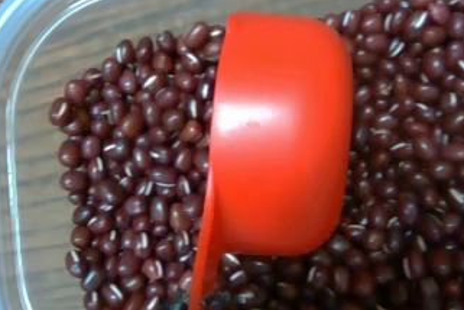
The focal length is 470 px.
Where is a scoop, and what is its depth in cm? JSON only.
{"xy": [282, 97], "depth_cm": 9.7}
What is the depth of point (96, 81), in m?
0.14
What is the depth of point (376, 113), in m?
0.14
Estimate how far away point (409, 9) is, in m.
0.13
